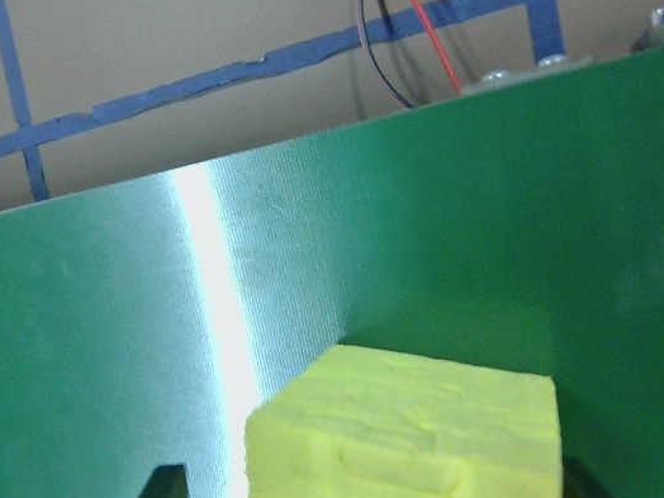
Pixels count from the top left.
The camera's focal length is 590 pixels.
Operator: How far are the block at <420, 465> and point <420, 287> from each other?
Robot: 0.060 meters
Operator: How far are point <118, 134> and point <214, 66> from each other?
Robot: 0.058 meters
Operator: How far are point <33, 427> and point <529, 285> from each other?
Robot: 0.185 meters
